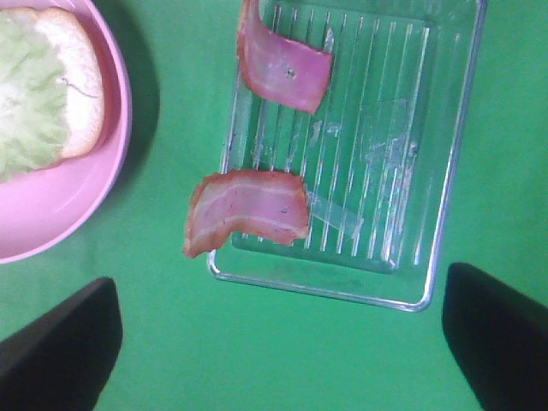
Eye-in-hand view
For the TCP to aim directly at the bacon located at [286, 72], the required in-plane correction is 1.2cm right and 4.3cm up.
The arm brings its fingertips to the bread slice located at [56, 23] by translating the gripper 13.1cm left, 7.3cm up and 18.9cm forward.
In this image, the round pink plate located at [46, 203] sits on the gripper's left.
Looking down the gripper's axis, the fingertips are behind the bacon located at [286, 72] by 19.1cm.
